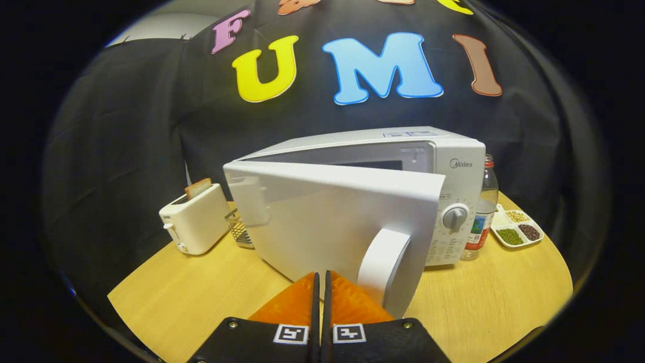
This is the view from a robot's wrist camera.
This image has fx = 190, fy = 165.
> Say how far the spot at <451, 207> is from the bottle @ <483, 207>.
Approximately 83 mm.
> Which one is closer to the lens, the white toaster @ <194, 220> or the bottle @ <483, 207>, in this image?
the bottle
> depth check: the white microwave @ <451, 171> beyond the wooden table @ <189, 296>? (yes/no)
no
